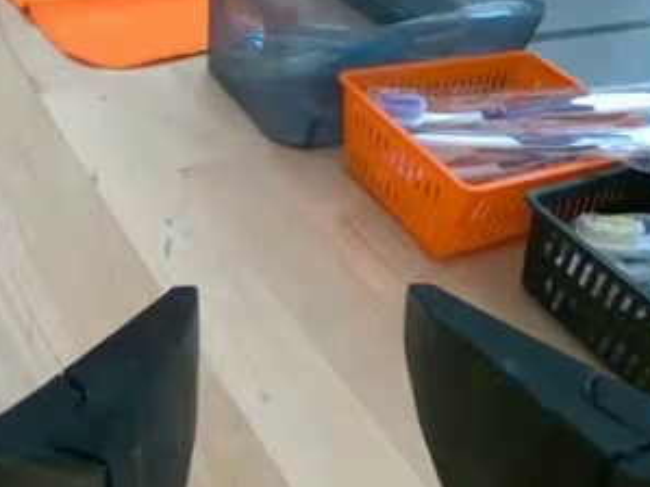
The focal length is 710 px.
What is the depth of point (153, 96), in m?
0.457
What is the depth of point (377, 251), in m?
0.367
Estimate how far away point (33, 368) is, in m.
0.280
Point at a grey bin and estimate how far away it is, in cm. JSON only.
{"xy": [303, 27], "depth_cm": 38.9}
